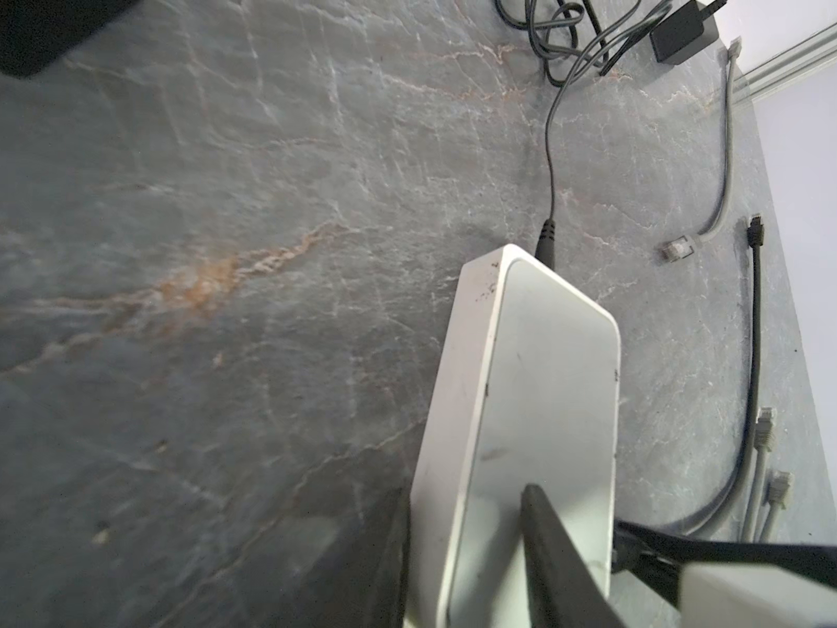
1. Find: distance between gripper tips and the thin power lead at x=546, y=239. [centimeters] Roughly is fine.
approx. 11 cm
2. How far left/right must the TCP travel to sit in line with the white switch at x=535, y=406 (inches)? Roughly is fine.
1 in right
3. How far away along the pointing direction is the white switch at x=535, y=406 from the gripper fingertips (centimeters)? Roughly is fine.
approx. 2 cm
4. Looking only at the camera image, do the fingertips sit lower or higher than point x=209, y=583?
higher
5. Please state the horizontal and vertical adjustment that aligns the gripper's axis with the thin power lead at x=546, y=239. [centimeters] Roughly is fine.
4 cm right; 4 cm up
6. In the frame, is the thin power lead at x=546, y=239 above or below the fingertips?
above
